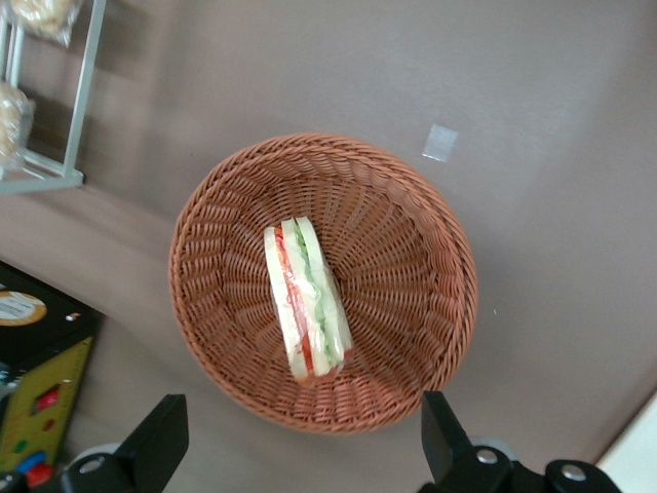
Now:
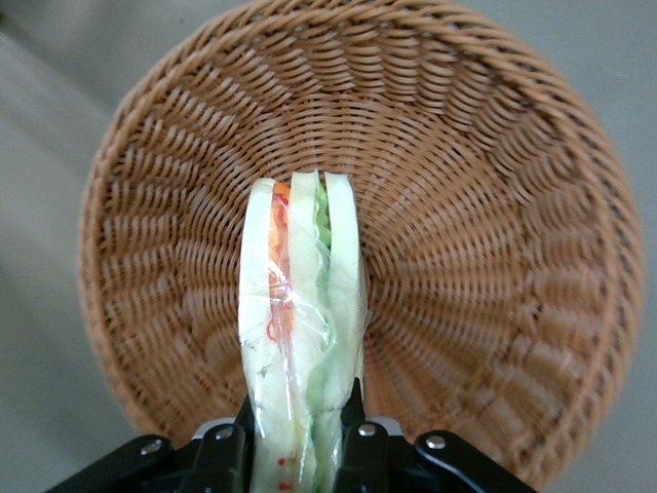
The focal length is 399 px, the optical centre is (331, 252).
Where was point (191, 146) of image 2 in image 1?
[217, 230]
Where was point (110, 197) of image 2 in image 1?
[181, 272]
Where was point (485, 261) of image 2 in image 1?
[400, 256]
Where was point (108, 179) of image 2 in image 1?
[178, 263]
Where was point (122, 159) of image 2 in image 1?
[183, 250]
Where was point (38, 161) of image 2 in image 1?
[126, 255]
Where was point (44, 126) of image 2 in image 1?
[125, 234]
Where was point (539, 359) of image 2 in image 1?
[441, 305]
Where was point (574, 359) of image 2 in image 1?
[452, 302]
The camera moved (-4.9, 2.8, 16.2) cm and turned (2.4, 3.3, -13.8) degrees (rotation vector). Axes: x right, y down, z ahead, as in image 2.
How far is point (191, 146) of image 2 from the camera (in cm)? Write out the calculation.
Same point in image 1: (217, 230)
Lens distortion: small
With the camera's turn undone = (217, 230) rotated by (-2.4, -3.3, 13.8) degrees = (199, 217)
Parallax in y = 217 - 146 = 71 px
Pixels from centre = 217 - 252 = -35 px
Depth = (focal length × move down - pixels from centre × move ahead) / parallax = (399 × 2.8 - (-35) × 16.2) / 71 = (1117.2 - (-567)) / 71 = 1684.2 / 71 = 23.7 cm
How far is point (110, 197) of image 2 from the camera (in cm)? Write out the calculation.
Same point in image 1: (181, 272)
Lens distortion: small
With the camera's turn undone = (181, 272) rotated by (-2.4, -3.3, 13.8) degrees = (152, 249)
Parallax in y = 249 - 197 = 52 px
Pixels from centre = 249 - 252 = -3 px
Depth = (focal length × move down - pixels from centre × move ahead) / parallax = (399 × 2.8 - (-3) × 16.2) / 52 = (1117.2 - (-48.6)) / 52 = 1165.8 / 52 = 22.4 cm
